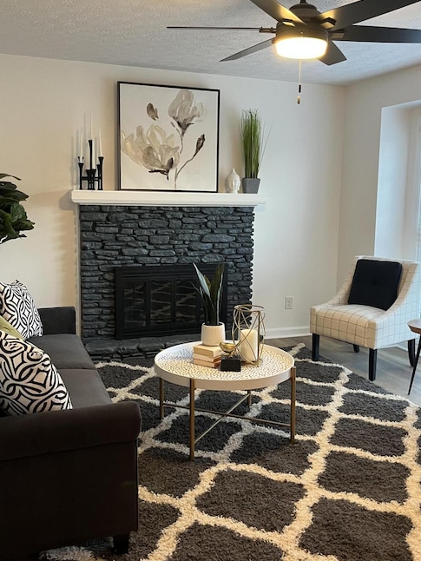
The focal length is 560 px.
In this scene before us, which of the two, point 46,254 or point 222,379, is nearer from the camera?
point 222,379

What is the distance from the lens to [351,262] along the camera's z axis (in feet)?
17.0

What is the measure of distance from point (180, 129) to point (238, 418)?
8.95 ft

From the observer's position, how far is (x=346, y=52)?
162 inches

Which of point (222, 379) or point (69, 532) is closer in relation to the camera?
point (69, 532)

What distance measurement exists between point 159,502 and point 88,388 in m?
0.63

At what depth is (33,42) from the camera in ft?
13.4

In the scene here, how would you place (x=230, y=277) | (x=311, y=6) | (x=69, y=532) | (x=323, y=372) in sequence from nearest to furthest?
(x=69, y=532) < (x=311, y=6) < (x=323, y=372) < (x=230, y=277)

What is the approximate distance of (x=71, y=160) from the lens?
4761 mm

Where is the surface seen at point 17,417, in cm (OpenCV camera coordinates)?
(-67, 48, 199)

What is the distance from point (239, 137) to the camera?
524cm

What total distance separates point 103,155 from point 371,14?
2972 millimetres

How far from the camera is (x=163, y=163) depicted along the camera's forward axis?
4948 mm

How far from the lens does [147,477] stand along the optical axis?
2.75m

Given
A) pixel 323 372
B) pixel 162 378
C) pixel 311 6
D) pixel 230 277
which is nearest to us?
pixel 311 6

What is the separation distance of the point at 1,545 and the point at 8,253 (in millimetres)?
3065

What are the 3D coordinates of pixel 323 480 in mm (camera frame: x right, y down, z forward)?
(545, 963, 2714)

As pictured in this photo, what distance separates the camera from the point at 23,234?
4.60 m

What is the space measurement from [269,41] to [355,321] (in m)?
2.28

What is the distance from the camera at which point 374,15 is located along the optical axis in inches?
92.2

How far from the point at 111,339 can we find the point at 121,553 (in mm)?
2863

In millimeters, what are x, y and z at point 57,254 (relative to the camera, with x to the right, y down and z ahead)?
(-1301, -220, 4817)

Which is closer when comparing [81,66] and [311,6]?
[311,6]
